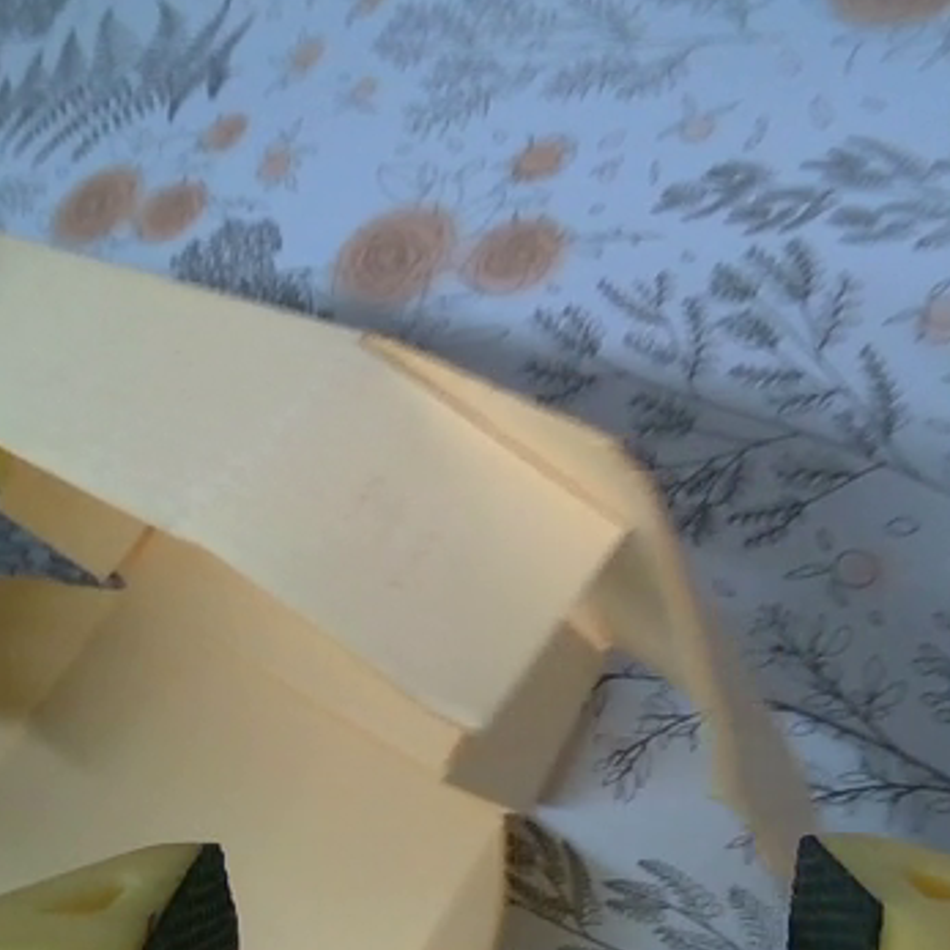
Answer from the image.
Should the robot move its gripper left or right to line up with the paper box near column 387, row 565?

left

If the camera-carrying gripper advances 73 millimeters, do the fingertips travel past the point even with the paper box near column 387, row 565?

yep

